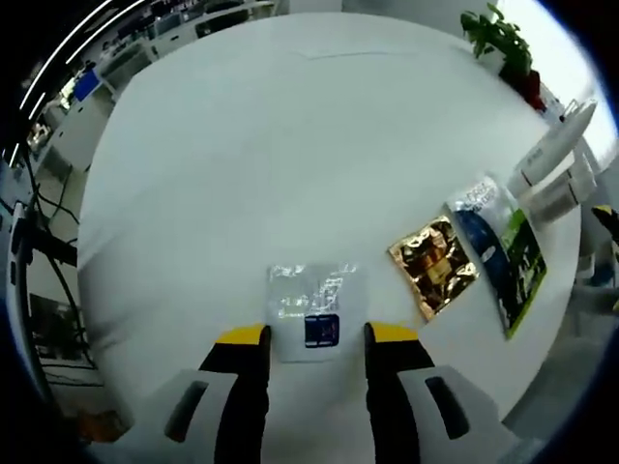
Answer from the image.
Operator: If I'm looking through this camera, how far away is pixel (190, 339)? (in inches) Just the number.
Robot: 4.6
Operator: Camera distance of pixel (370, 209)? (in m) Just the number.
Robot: 0.153
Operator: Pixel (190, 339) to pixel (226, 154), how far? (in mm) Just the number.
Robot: 165
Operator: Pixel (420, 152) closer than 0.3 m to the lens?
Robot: Yes
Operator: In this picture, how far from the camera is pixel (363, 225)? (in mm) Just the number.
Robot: 148
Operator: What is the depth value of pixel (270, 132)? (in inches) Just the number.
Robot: 7.2
